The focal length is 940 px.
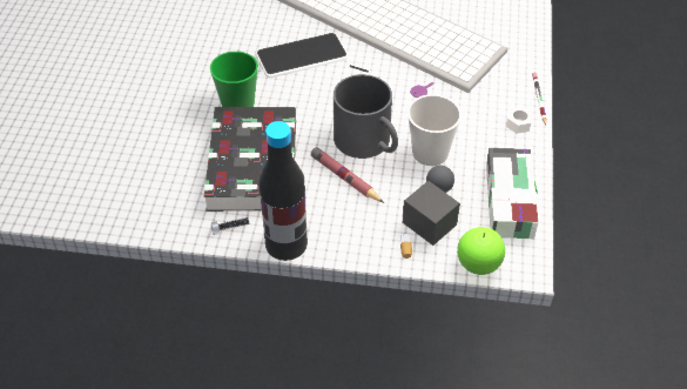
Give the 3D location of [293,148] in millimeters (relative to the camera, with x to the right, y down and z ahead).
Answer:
(-76, -69, 1414)

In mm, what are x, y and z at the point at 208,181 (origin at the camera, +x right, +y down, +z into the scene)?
(-196, -19, 1371)

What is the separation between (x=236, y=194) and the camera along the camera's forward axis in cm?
135.5

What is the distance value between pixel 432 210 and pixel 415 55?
36.9cm

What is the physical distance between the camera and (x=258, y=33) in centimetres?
163.6

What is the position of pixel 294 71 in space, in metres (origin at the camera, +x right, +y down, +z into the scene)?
(-0.083, -0.206, 1.566)

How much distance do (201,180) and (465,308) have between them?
1013 millimetres

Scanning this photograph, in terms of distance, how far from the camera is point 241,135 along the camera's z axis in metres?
1.431

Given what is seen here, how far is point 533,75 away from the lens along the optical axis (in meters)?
1.557

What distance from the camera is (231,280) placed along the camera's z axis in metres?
2.298

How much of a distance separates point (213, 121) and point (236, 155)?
0.271 feet

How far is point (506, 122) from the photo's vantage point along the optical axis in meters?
1.482

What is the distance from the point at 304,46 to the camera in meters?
1.602

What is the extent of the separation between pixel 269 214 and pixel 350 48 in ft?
1.540

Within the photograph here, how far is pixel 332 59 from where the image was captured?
1.581 m

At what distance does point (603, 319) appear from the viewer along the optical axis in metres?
2.221
